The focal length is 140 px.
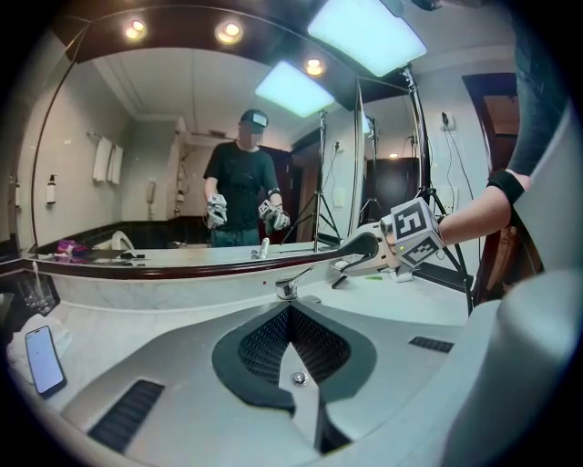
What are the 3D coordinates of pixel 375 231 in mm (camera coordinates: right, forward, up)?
(181, 253, 3)

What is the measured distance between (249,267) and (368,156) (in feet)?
3.35

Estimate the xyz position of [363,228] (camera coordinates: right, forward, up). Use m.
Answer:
(0.168, 0.283, 0.009)

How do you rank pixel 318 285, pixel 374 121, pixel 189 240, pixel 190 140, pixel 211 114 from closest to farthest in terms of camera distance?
pixel 318 285 < pixel 374 121 < pixel 211 114 < pixel 190 140 < pixel 189 240

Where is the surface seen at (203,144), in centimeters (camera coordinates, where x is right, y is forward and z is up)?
(-117.9, 154.7, 123.7)

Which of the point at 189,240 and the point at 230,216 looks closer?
the point at 230,216

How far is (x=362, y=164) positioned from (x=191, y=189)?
2047mm

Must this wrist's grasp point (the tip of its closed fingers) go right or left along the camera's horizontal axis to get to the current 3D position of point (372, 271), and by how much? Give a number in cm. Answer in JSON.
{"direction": "right", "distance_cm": 15.4}

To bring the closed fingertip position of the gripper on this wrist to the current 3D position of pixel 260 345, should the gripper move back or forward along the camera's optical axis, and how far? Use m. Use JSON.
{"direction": "back", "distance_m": 0.043}

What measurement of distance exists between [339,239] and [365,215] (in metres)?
0.26

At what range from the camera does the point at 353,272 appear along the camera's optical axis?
256 mm

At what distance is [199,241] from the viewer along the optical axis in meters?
1.82

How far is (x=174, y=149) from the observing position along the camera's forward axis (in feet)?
3.84

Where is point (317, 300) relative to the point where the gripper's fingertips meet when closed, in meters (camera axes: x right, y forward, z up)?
(0.093, 0.320, -0.177)

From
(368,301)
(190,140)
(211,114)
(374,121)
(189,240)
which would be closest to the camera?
(368,301)

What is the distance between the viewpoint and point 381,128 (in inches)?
28.19

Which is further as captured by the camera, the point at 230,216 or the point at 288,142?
the point at 288,142

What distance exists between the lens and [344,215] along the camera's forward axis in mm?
1001

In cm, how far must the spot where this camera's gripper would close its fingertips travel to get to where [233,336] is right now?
6.3

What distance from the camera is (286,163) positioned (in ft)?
6.27

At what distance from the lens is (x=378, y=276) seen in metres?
0.58

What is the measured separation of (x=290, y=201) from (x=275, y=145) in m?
0.85

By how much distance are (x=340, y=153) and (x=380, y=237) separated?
1.01 m

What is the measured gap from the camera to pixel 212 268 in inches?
13.08

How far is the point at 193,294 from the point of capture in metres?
0.31

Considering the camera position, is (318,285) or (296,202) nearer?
(318,285)

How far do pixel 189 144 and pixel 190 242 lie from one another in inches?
54.53
